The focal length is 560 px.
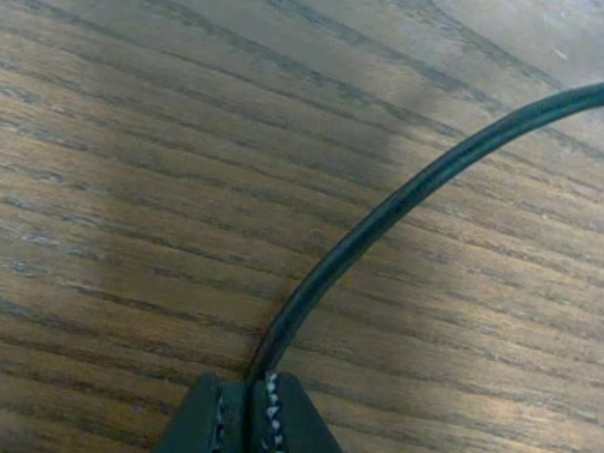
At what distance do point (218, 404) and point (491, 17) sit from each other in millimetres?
120

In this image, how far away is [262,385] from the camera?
0.10 m

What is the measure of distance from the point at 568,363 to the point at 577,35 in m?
0.09

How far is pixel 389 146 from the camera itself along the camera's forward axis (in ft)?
0.42

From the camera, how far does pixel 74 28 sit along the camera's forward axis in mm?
107

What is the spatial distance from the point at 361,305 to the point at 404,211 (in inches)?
0.92

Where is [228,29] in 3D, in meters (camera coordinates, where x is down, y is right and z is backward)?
(-0.043, -0.016, -0.119)

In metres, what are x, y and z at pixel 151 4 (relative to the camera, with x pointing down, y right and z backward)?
(-0.047, -0.032, -0.114)

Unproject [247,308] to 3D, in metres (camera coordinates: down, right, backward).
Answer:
(0.016, -0.011, -0.109)

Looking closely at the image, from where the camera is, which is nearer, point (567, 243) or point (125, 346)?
point (125, 346)

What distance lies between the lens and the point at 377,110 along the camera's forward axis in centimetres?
12.8

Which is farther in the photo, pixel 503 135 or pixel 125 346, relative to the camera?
pixel 503 135

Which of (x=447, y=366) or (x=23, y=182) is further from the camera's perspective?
(x=447, y=366)

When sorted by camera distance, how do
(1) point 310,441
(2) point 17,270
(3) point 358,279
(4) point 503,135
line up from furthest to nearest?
(4) point 503,135 > (3) point 358,279 > (2) point 17,270 > (1) point 310,441

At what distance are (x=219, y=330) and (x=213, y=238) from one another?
0.059ft

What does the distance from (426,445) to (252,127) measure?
0.07 meters

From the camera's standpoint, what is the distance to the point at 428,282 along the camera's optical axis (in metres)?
0.12

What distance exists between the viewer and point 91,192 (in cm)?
10.2

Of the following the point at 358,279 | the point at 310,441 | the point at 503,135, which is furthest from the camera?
the point at 503,135

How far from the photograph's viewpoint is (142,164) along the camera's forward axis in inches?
4.20

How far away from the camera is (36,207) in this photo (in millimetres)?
98

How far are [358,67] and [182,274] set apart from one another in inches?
2.47

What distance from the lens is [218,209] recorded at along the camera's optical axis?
0.11 meters
